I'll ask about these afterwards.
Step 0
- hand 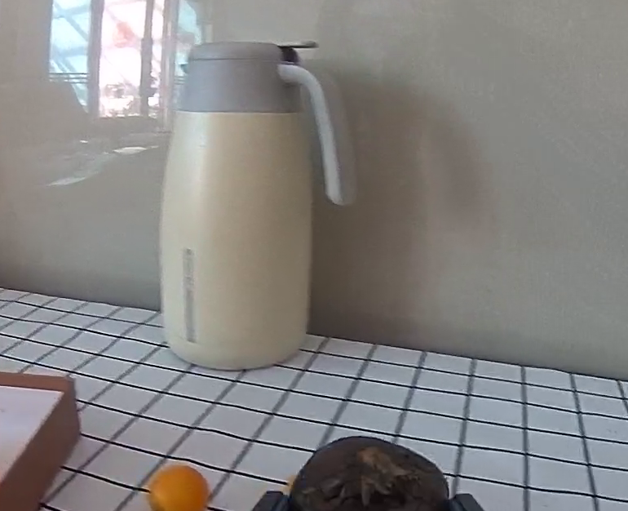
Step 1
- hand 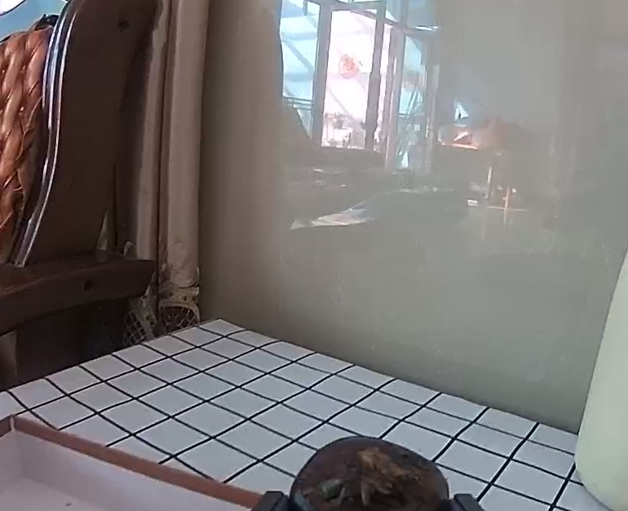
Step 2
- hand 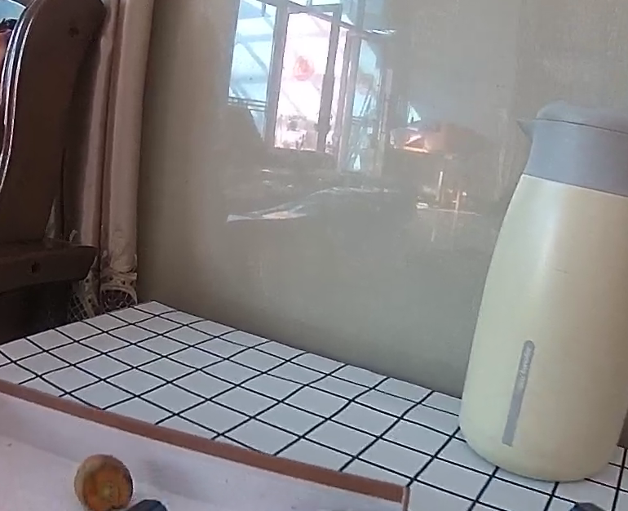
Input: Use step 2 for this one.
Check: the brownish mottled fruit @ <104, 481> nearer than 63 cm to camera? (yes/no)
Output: yes
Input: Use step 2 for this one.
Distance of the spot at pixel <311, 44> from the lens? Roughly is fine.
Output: Roughly 65 cm from the viewpoint.
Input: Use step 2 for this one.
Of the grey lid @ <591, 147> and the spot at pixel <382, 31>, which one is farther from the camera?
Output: The spot at pixel <382, 31> lies farther out.
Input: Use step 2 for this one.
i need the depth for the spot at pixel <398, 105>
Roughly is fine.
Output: 61 cm from the camera.
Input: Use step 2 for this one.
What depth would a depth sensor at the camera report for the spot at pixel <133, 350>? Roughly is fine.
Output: The camera is 60 cm from the spot at pixel <133, 350>.
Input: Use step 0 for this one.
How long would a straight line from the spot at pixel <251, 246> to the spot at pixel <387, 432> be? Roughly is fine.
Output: 18 cm or so.
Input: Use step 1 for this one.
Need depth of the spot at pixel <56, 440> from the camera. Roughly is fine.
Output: 34 cm, roughly.
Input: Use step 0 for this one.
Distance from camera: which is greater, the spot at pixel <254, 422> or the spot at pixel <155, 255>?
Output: The farther one is the spot at pixel <155, 255>.
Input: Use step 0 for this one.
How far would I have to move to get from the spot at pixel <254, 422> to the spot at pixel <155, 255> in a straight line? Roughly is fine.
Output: ~31 cm
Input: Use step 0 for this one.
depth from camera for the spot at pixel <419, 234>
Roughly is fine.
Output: Approximately 59 cm.
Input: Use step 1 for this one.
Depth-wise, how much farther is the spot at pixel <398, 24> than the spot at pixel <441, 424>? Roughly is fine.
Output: It's 10 cm deeper.
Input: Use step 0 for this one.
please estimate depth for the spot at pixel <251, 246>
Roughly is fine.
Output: That's 49 cm.
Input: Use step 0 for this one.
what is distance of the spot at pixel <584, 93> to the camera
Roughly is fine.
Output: Approximately 51 cm.
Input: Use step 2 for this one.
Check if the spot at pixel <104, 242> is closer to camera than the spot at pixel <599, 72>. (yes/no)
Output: no
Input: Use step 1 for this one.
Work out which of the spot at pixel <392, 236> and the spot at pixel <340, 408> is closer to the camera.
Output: The spot at pixel <340, 408> is nearer.
